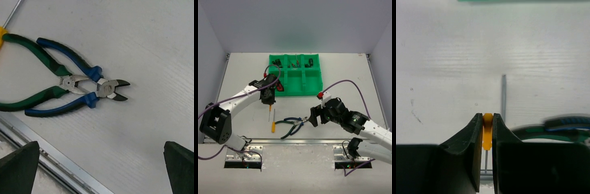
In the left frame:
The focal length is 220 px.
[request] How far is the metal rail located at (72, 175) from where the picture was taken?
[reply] Around 11.9 inches.
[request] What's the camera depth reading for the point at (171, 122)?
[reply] About 10.7 inches from the camera.
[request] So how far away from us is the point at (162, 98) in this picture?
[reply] About 10.9 inches from the camera.
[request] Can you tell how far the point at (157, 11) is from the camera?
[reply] I'd estimate 11.4 inches.
